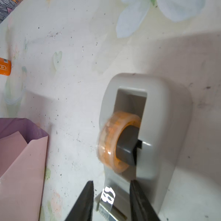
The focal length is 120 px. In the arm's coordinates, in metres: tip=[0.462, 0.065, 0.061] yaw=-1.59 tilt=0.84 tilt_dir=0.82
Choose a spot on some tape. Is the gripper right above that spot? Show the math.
Tape: at (107, 196)
Spot straight below the gripper: (119, 182)
Error right in the image ≈ -0.011 m
Error up in the image ≈ -0.013 m
Image right, in the arm's axes = (cos(yaw), sin(yaw)) = (cos(-1.59), sin(-1.59)) = (-0.019, -1.000)
Image up, in the arm's axes = (-sin(yaw), cos(yaw)) = (1.000, -0.019)
Move = error right × image right + error up × image up = -0.011 × (-0.019, -1.000) + (-0.013) × (1.000, -0.019) = (-0.013, 0.011) m
Goal = tip + move = (0.462, 0.065) + (-0.013, 0.011) = (0.449, 0.076) m
Distance to move = √((-0.013)² + 0.011²) = 0.017 m
Lined up (within 0.02 m)? 0.017 < 0.02, so yes
